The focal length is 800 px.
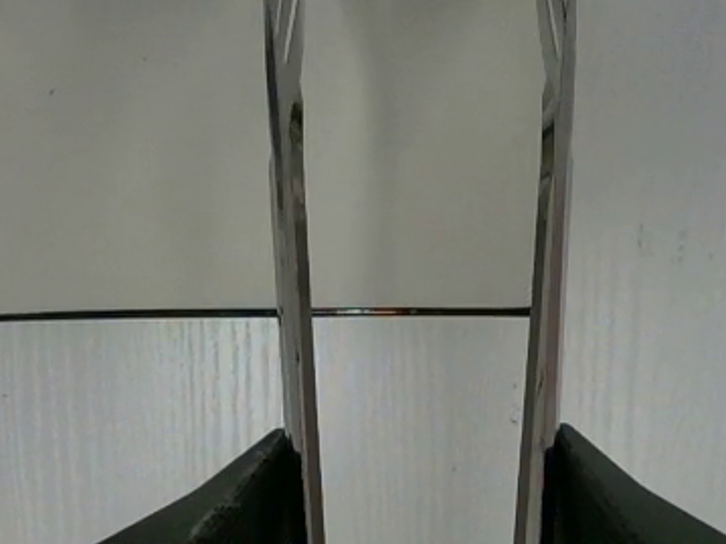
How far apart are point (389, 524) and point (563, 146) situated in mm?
142

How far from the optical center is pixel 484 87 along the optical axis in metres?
0.239

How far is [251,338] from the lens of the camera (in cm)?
26.4

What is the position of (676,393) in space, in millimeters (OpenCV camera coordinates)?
(108, 41, 262)

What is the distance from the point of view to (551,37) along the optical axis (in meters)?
0.238

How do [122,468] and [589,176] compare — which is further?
[122,468]

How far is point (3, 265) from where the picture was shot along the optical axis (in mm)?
252

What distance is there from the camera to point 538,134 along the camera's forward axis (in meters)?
0.243

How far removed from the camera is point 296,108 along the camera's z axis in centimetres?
24.3

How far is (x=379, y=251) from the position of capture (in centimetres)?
24.9

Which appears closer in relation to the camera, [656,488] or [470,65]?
[470,65]

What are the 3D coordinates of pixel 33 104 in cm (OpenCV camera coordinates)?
(-9.7, -4.9, 24.6)

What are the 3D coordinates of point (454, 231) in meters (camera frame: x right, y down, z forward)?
(0.028, -0.012, 0.247)

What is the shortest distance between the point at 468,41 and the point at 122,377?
154mm

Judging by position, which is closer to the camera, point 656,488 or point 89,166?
point 89,166

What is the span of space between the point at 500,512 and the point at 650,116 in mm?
143

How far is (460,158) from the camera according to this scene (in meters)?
0.243

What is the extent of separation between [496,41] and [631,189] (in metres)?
0.064

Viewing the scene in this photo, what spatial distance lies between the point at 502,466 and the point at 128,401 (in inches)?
5.10

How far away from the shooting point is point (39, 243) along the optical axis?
0.252 m

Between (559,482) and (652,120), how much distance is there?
15.6cm
